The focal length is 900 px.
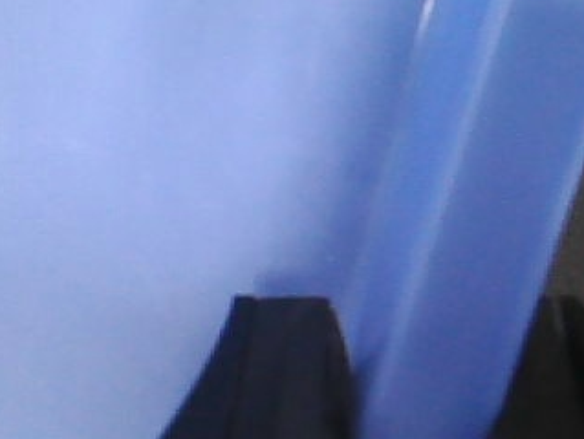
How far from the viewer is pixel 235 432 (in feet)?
0.287

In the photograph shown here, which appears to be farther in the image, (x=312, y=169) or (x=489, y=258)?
(x=312, y=169)

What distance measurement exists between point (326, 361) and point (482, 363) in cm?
1.7

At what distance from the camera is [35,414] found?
0.501 feet

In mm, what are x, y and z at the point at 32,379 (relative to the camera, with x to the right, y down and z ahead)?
(-40, 24, 151)

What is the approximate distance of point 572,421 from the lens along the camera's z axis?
0.286 feet

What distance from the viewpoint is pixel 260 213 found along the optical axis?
0.140m

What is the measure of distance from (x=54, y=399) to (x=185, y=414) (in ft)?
0.217

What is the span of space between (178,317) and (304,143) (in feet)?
0.111

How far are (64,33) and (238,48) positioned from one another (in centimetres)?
2.4

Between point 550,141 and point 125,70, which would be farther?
point 125,70

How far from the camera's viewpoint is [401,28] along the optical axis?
0.130 m

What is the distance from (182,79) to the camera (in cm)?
13.4

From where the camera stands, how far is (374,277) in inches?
5.27

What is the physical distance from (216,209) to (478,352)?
0.184 feet

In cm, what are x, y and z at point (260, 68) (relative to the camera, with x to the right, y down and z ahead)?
(-0.5, -2.2, 13.3)

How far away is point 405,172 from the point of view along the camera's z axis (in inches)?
5.12

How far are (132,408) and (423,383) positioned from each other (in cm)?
6.7

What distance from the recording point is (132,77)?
0.438ft

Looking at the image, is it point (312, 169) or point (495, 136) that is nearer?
point (495, 136)

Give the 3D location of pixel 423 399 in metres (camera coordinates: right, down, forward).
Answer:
(0.014, 0.019, 0.098)
